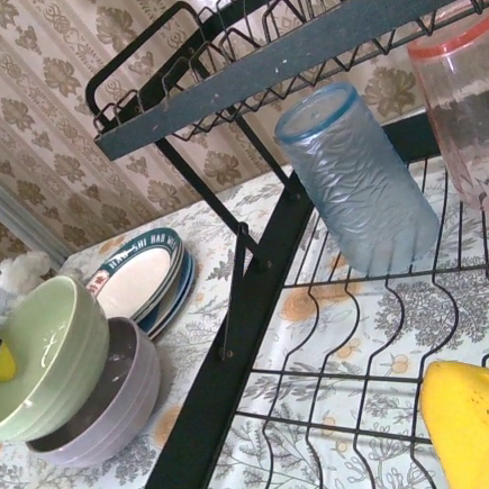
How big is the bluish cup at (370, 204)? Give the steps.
True size ≈ 15.7 cm
Edge pixels: (305, 99), (408, 265)
Size in pixels = √((408 - 305)² + (265 - 99)²) = 195 px
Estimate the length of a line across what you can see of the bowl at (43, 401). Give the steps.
True size ≈ 14.6 cm
Edge pixels: (27, 440), (69, 278)
Size in pixels = √((69 - 27)² + (440 - 278)²) = 167 px
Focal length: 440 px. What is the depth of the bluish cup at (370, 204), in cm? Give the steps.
Depth = focal length × true size / size in pixels = 440 × 15.7 / 195 = 35.4 cm
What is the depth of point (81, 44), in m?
0.668
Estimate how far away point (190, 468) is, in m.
0.316
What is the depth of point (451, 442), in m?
0.085
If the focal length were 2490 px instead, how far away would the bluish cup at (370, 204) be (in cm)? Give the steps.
Depth = focal length × true size / size in pixels = 2490 × 15.7 / 195 = 200.5 cm
